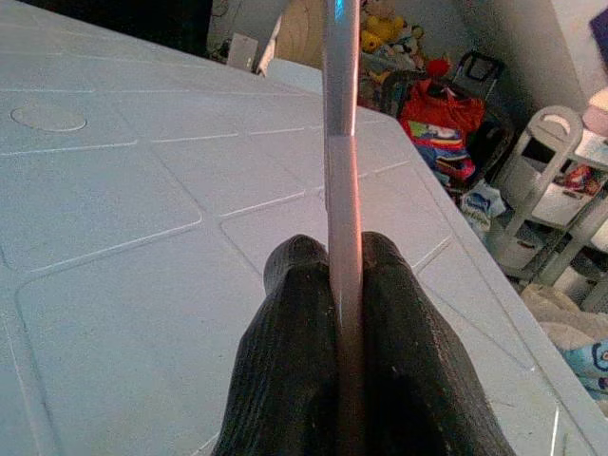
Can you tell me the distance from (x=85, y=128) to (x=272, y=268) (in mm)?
260

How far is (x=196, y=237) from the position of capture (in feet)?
0.705

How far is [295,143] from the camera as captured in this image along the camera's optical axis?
0.393m

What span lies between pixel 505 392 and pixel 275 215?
6.55 inches

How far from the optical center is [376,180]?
1.275 ft

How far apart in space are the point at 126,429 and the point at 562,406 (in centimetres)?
20.9

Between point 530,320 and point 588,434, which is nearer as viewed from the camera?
point 588,434

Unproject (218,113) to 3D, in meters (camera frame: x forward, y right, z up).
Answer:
(0.397, -0.089, 0.113)

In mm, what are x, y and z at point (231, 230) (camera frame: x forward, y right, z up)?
(231, -44, -4)

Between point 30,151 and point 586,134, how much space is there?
70.06 inches

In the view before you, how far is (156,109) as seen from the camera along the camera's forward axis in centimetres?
35.2

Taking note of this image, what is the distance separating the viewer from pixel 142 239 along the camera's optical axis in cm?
20.0

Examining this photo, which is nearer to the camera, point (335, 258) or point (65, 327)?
point (335, 258)

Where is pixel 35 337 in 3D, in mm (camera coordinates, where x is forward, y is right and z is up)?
(139, -97, -41)

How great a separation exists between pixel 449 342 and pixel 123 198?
0.209 metres

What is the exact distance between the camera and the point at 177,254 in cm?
19.9

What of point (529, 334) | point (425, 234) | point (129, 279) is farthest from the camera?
point (425, 234)

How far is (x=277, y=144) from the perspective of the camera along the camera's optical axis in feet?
1.229

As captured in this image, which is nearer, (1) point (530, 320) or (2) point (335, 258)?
(2) point (335, 258)

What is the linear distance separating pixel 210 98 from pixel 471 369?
42.4cm

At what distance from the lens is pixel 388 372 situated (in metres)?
0.060

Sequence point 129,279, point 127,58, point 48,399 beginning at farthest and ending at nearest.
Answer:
point 127,58
point 129,279
point 48,399

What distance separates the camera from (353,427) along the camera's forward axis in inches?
2.61
